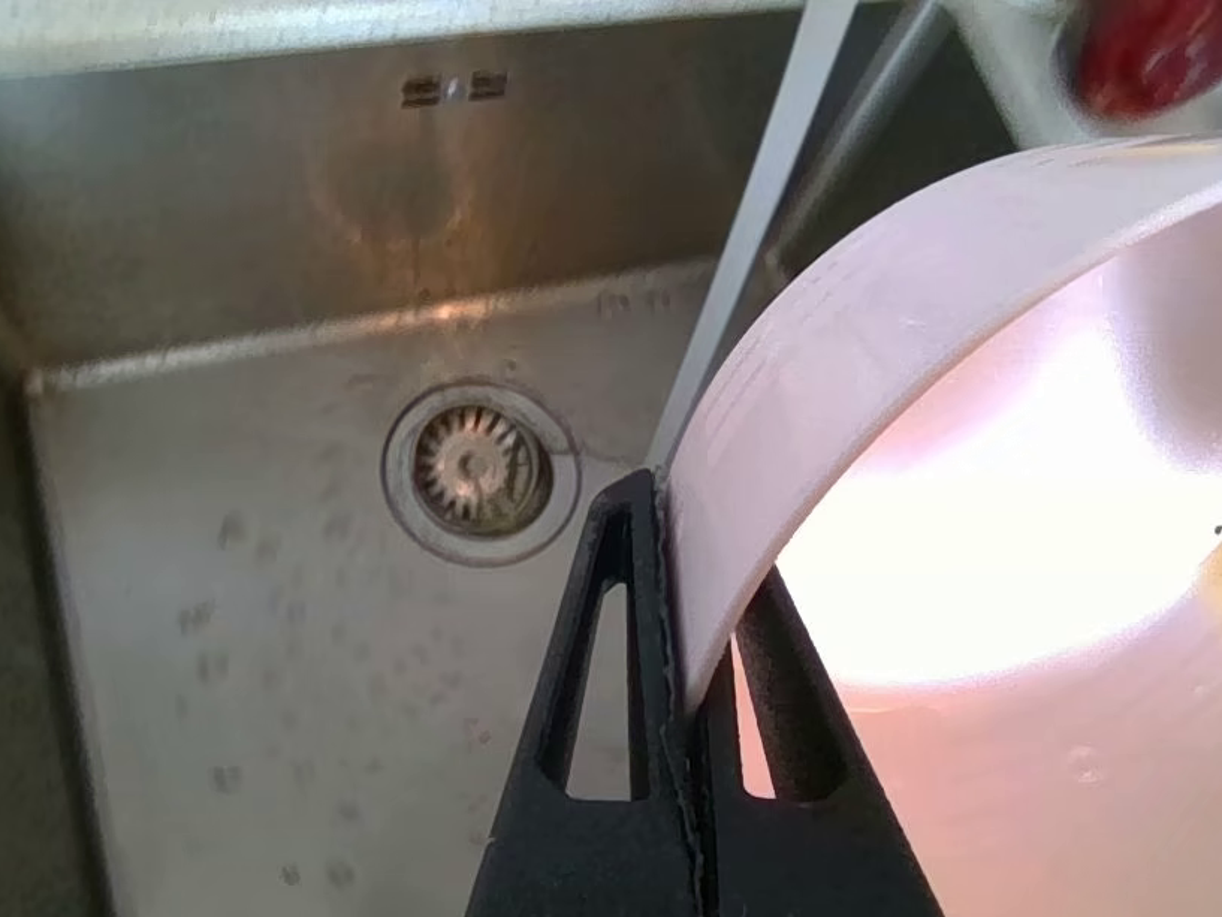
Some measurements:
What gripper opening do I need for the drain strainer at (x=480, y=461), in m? It's about 0.115 metres across.
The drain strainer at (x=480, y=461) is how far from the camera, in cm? Somewhere near 58.3 centimetres.
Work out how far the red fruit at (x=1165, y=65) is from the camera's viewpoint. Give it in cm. It's roughly 44.3 centimetres from the lens.
